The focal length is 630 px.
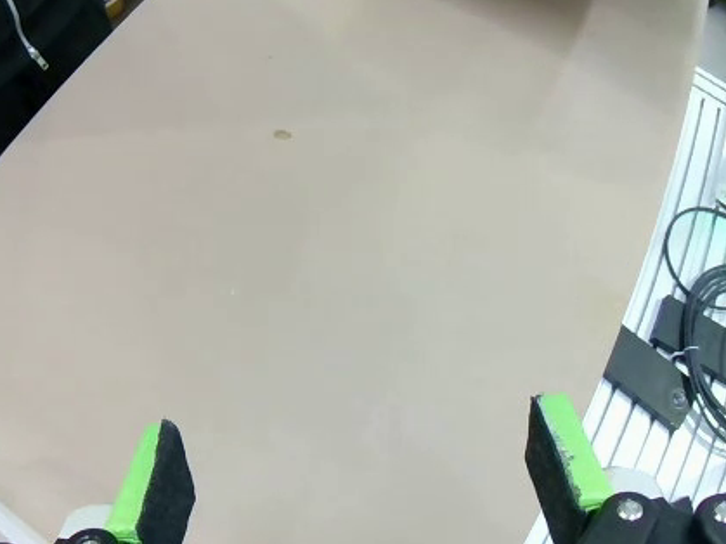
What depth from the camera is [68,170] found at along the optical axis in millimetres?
550

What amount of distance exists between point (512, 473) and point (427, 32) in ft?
1.477

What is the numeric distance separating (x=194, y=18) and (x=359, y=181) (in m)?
0.271

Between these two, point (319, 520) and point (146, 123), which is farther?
point (146, 123)

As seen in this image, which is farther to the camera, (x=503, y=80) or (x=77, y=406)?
(x=503, y=80)

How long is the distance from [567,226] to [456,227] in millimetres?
107

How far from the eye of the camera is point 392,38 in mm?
629

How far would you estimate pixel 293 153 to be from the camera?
57.1cm

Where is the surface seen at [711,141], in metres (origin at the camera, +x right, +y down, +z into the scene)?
(0.504, -0.182, 0.794)

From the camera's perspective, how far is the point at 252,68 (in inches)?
23.80

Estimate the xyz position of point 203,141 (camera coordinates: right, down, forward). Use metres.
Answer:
(-0.150, -0.123, 0.570)

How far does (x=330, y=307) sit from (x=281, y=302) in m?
0.041

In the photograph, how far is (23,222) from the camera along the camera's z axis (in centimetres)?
52.7

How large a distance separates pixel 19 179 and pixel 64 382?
212 millimetres

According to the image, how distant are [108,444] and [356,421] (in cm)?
20.1

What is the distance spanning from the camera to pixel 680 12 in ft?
2.251

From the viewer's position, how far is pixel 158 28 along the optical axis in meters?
0.621

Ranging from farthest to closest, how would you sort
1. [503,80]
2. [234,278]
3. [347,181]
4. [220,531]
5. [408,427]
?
[503,80] → [347,181] → [234,278] → [408,427] → [220,531]

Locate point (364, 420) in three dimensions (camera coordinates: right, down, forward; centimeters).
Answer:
(0.2, 11.7, 48.7)

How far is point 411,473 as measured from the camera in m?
0.474

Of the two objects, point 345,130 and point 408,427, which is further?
point 345,130

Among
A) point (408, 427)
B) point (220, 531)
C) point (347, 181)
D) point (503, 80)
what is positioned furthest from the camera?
point (503, 80)

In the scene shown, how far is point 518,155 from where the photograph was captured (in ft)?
1.922
